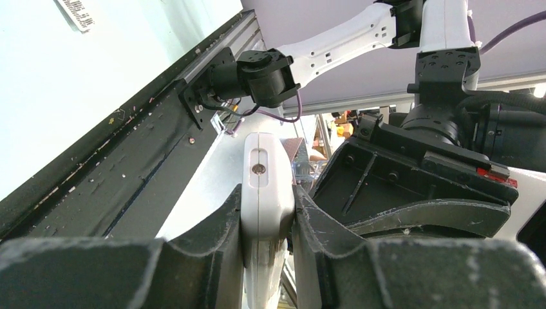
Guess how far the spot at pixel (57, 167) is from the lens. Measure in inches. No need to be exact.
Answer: It's roughly 10 in from the lens.
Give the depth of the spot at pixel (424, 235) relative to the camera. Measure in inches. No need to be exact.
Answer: Its depth is about 6 in.
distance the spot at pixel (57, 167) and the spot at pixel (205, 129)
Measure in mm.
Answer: Best guess: 233 mm.
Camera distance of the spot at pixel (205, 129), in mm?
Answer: The camera is 469 mm from the spot at pixel (205, 129).
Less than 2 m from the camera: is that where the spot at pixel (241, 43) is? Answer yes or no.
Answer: Yes
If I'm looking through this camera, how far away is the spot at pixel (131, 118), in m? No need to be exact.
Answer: Looks like 0.35 m.
